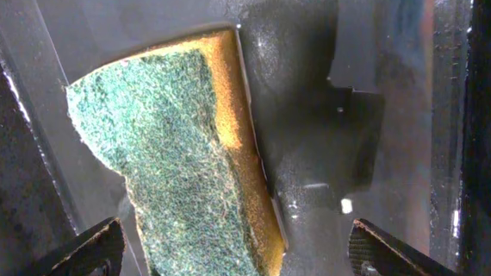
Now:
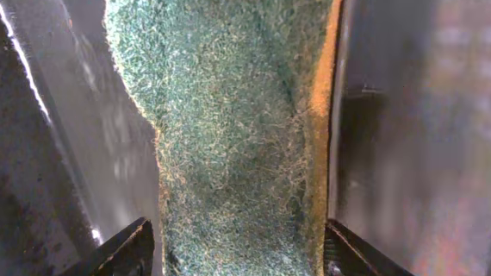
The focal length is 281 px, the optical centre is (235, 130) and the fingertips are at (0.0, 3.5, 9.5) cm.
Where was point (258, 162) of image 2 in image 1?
[193, 189]
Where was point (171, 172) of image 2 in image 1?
[140, 205]
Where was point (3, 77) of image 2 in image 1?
[12, 132]
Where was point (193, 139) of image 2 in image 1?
[145, 180]
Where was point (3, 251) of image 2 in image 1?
[5, 253]
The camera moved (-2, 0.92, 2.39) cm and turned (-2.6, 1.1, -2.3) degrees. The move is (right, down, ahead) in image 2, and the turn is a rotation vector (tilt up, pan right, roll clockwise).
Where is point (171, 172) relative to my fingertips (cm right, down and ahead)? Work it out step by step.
In image 1: (140, 205)
Lens distortion: small
With the camera's turn undone = (140, 205) rotated by (2.6, -1.1, 2.3) degrees = (132, 188)
Shift in x = 132 - 171 = -39 px
Pixels from centre = 132 - 235 = -103 px
Depth = (focal length · move right - pixels from centre · move ahead) / shift = (281 · (-2) - (-103) · 2.39) / (-39) = (-562 - (-246.17)) / (-39) = -315.83 / (-39) = 8.1 cm
Right of the camera = (x - centre x) · depth / focal length = (171 - 235) · 8.1 / 281 = -1.8 cm
Down from the camera = (y - centre y) · depth / focal length = (172 - 130) · 8.1 / 281 = 1.2 cm
From the fingertips = (right, down, depth) - fingertips = (-1.8, 1.2, 8.1) - (0.0, 3.5, 9.5) = (-1.8, -2.3, -1.4) cm
If I closed now, would that point be between the fingertips? no
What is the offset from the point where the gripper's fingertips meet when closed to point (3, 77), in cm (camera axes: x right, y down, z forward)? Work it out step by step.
In image 1: (12, 132)
Lens distortion: small
With the camera's turn undone = (12, 132) rotated by (2.6, -1.1, 2.3) degrees = (3, 110)
Shift in y = 110 - 77 = 33 px
Pixels from centre = 110 - 130 = -20 px
Depth = (focal length · move down - pixels from centre · move ahead) / shift = (281 · 0.92 - (-20) · 2.39) / 33 = (258.52 - (-47.8)) / 33 = 306.32 / 33 = 9.3 cm
Right of the camera = (x - centre x) · depth / focal length = (3 - 235) · 9.3 / 281 = -7.7 cm
Down from the camera = (y - centre y) · depth / focal length = (77 - 130) · 9.3 / 281 = -1.8 cm
From the fingertips = (right, down, depth) - fingertips = (-7.7, -1.8, 9.3) - (0.0, 3.5, 9.5) = (-7.7, -5.3, -0.2) cm
If I closed now, would that point be between the fingertips? no
